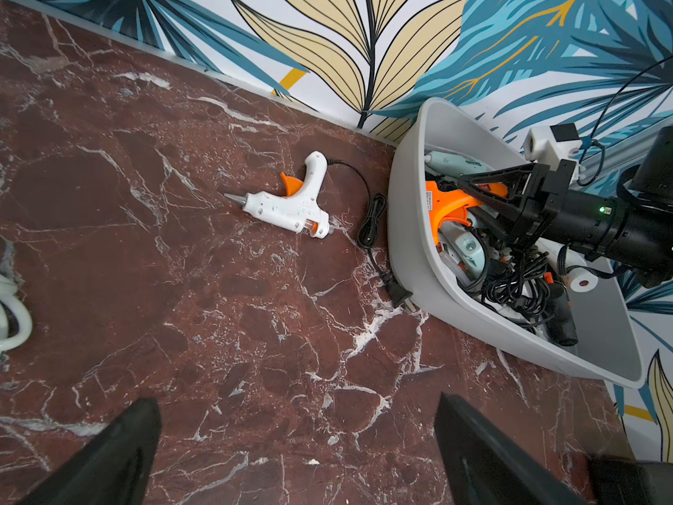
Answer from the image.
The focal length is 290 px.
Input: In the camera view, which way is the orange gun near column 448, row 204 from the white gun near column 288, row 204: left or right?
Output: right
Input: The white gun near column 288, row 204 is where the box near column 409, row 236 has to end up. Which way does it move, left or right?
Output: left
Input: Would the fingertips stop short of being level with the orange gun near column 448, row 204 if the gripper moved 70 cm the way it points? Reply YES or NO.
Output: NO
